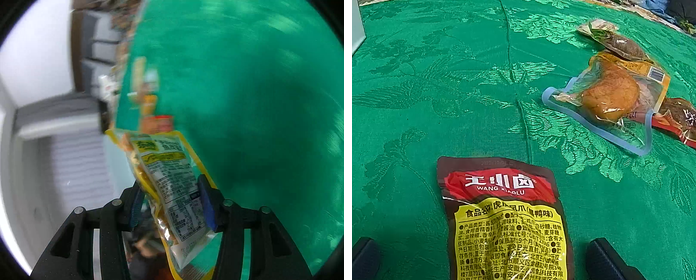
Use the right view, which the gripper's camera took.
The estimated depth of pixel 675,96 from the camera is 24.3cm.
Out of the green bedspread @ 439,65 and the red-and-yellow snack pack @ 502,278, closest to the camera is the red-and-yellow snack pack.
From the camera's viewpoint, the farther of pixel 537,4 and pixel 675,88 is pixel 537,4.
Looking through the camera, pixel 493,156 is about 14.5cm away.
